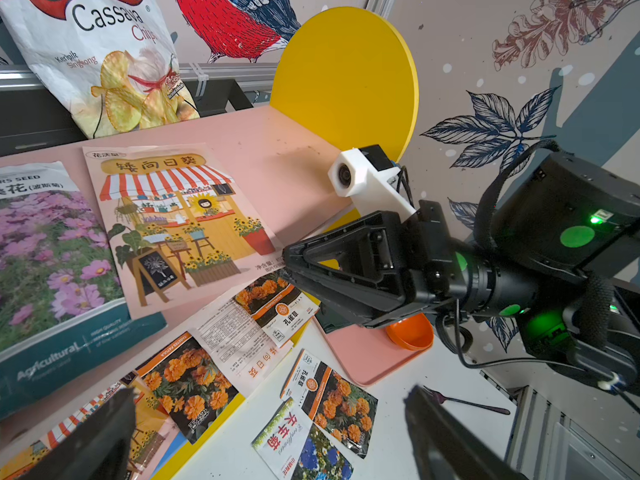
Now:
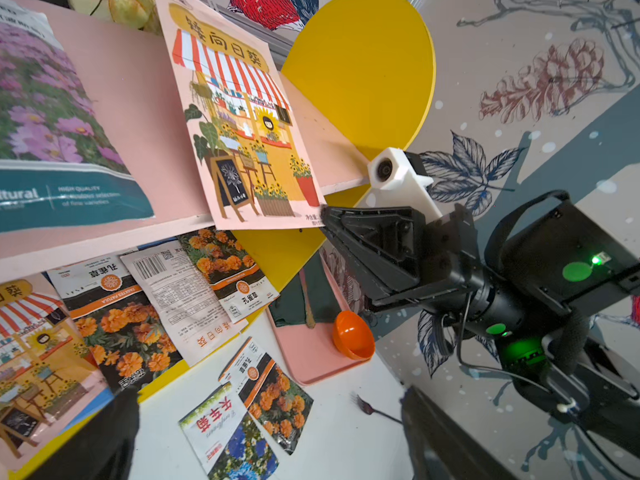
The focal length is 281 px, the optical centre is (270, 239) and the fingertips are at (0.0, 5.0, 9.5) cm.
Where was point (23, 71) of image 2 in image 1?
[51, 237]
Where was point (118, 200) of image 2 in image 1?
[137, 324]
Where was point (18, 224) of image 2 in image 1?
[69, 375]
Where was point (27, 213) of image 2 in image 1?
[73, 363]
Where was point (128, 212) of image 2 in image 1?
[147, 329]
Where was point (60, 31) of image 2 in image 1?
[73, 169]
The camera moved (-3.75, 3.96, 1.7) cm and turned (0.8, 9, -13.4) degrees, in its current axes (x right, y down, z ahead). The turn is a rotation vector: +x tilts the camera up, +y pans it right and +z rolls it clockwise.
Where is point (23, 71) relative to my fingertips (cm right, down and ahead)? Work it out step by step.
In image 1: (51, 237)
Lens distortion: small, but non-square pixels can throw off triangulation
Estimated depth ≈ 12.8 cm
Right of the camera ≈ -11.3 cm
Down from the camera ≈ -7.2 cm
From the fingertips = (right, down, depth) − fingertips = (-11.3, -7.2, 12.8) − (0.0, 5.0, 9.5) = (-11.3, -12.2, 3.3) cm
Between the fingers? no
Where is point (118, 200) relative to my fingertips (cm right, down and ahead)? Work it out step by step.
In image 1: (137, 324)
Lens distortion: small, but non-square pixels can throw off triangulation
Estimated depth ≈ 11.9 cm
Right of the camera ≈ -6.4 cm
Down from the camera ≈ -1.5 cm
From the fingertips = (right, down, depth) − fingertips = (-6.4, -1.5, 11.9) − (0.0, 5.0, 9.5) = (-6.4, -6.5, 2.4) cm
Between the fingers? no
